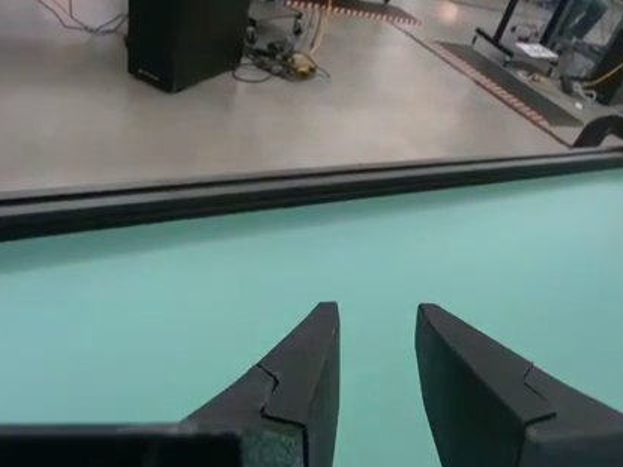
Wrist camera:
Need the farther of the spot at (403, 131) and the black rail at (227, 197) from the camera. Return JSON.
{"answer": "spot at (403, 131)"}

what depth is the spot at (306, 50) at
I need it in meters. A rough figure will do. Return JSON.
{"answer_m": 3.18}

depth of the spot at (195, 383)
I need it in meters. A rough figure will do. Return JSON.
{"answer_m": 0.20}

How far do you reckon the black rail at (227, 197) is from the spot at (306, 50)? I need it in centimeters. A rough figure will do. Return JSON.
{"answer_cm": 311}

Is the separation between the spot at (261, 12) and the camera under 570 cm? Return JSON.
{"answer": true}

